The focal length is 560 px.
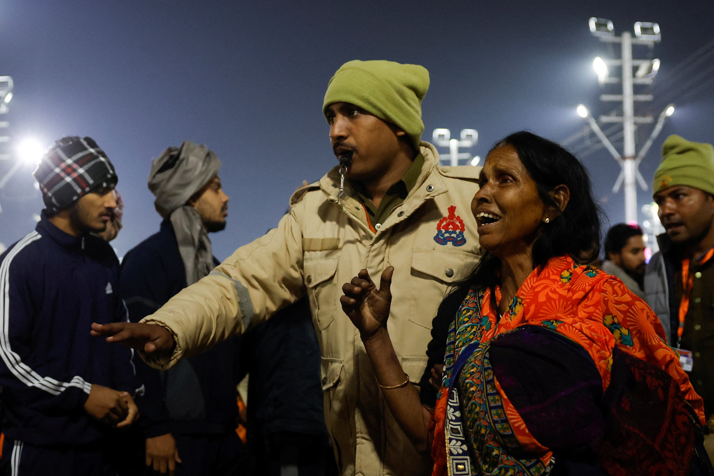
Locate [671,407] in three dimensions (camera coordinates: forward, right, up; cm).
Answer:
(124, 69, -37)

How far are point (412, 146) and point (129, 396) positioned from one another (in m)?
1.62

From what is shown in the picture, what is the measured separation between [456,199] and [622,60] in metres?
12.9

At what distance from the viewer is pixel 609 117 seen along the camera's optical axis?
12.8 meters

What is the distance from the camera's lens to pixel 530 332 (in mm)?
1191

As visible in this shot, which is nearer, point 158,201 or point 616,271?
point 158,201

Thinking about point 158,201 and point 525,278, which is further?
point 158,201

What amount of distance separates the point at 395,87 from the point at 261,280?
2.66ft

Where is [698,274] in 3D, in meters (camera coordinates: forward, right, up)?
(2.82, 1.72, -0.18)

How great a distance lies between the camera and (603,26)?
11.9m

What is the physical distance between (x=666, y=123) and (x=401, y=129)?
12183 millimetres

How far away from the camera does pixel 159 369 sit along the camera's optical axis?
1508 mm

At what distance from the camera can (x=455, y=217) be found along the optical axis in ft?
6.03

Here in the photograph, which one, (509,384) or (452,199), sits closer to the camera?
(509,384)

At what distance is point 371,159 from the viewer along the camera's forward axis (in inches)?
75.6

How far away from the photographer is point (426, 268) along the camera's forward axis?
176 cm

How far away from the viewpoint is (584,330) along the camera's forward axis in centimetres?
118

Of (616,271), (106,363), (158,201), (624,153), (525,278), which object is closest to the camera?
(525,278)

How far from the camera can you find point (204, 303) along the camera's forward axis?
1.62 m

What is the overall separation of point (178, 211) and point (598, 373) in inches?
90.9

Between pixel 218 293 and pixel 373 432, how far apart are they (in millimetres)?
644

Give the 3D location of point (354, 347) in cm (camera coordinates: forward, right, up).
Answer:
(177, -1, -34)

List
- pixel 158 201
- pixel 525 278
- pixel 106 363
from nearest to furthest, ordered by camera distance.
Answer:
pixel 525 278, pixel 106 363, pixel 158 201
